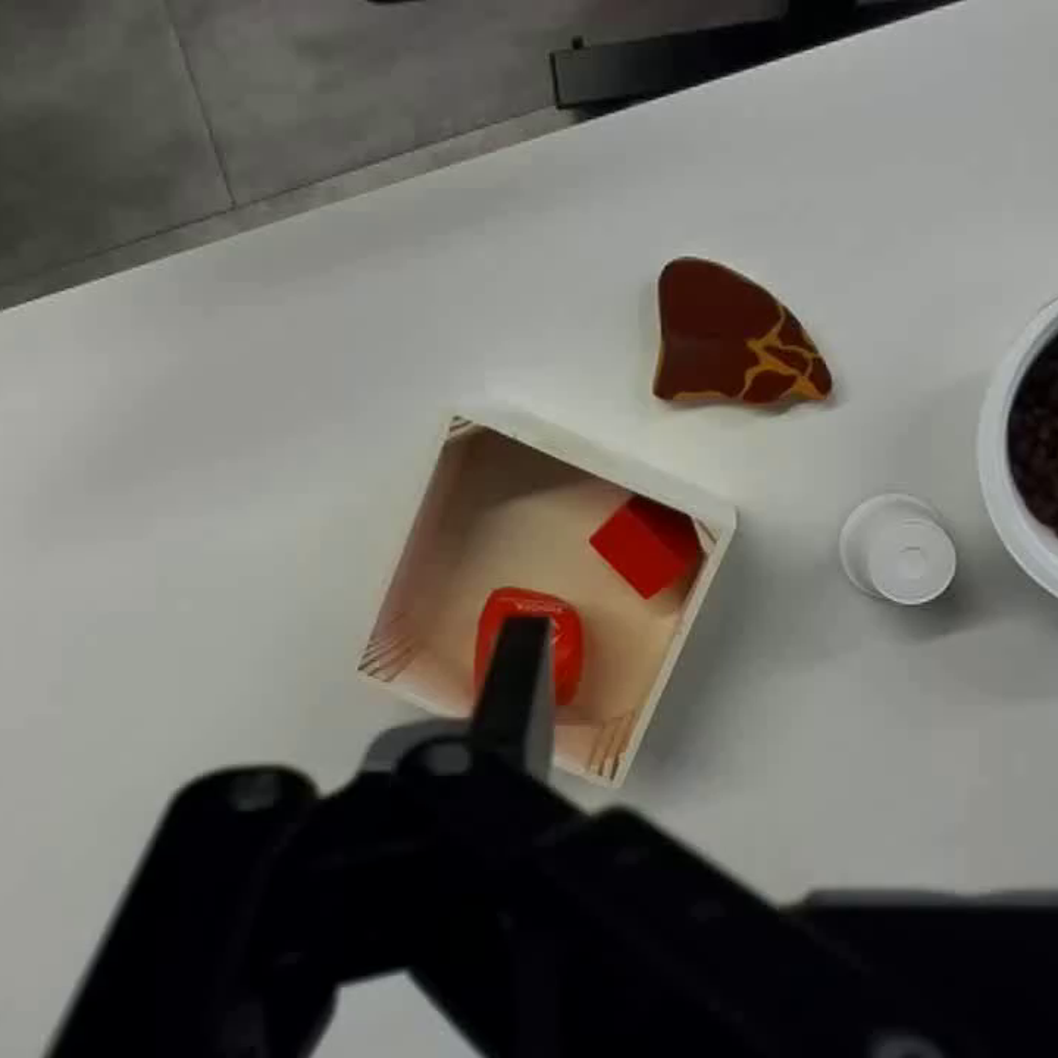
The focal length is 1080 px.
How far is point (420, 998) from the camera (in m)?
0.570
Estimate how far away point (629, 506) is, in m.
0.478
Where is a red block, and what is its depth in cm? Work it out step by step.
Position in the image: (642, 541)
Endpoints: (618, 510), (682, 574)
Apparent size = √((682 - 618)² + (574 - 510)²) = 91 px
Physical size ≈ 4.1 cm
Depth = focal length × physical size / apparent size = 1080 × 4.1 / 91 = 48.7 cm
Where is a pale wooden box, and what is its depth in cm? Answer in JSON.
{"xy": [525, 490], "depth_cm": 51.8}
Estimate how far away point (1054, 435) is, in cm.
47.6
